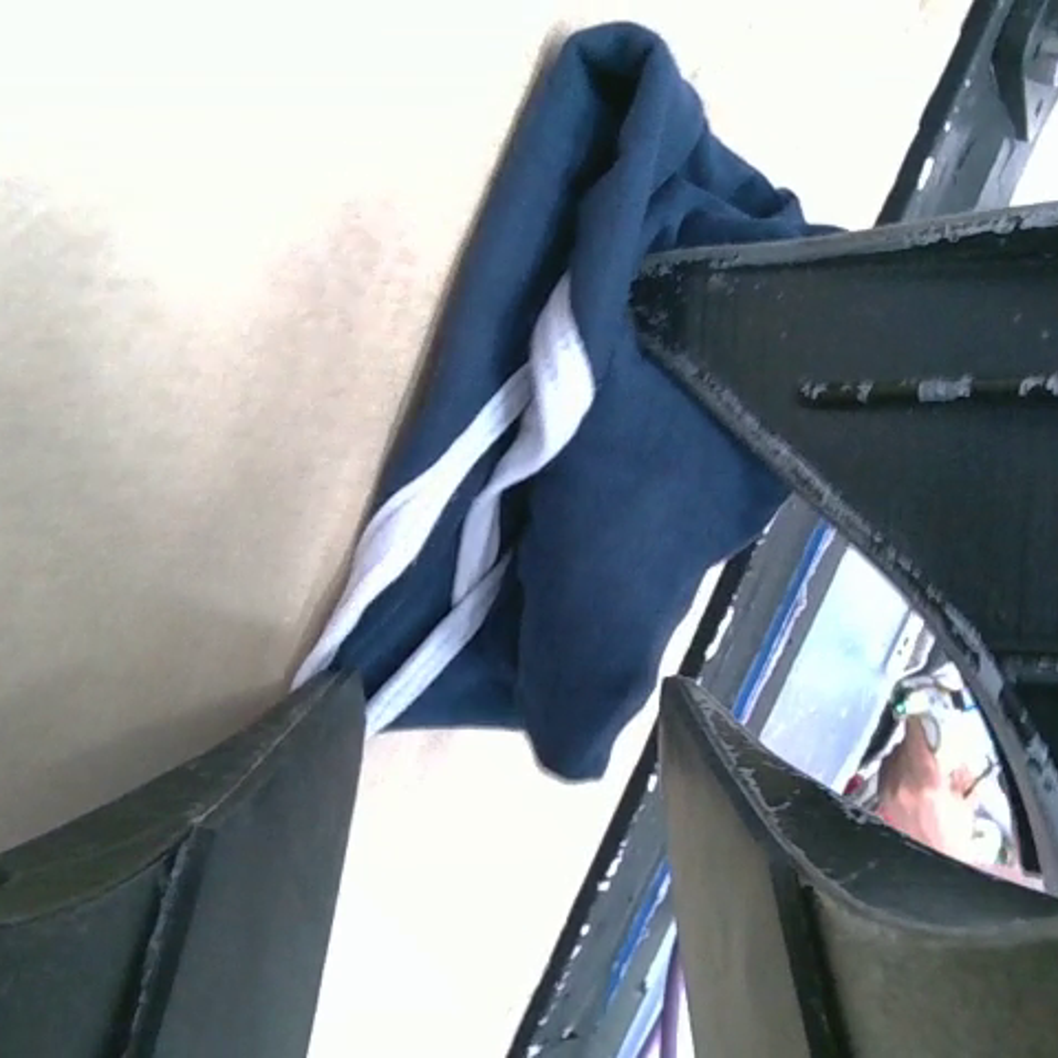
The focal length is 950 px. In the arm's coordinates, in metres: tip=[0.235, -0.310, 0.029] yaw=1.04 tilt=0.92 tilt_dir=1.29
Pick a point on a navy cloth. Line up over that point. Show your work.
Navy cloth: pixel (620, 186)
Spot straight below the gripper: (427, 643)
Error right in the picture: about 0.039 m
Error up in the picture: about 0.067 m
Picture right, in the arm's axes = (cos(yaw), sin(yaw)) = (cos(1.04), sin(1.04)) = (0.506, 0.862)
Picture up, in the arm's axes = (-sin(yaw), cos(yaw)) = (-0.862, 0.506)
Move = error right * picture right + error up * picture up = 0.039 * (0.506, 0.862) + 0.067 * (-0.862, 0.506) = (-0.038, 0.068) m
Goal = tip + move = (0.235, -0.310) + (-0.038, 0.068) = (0.197, -0.242) m
Distance to move = sqrt((-0.038)^2 + 0.068^2) = 0.078 m
Lined up before the move (within 0.02 m)? 0.078 >= 0.02, so no
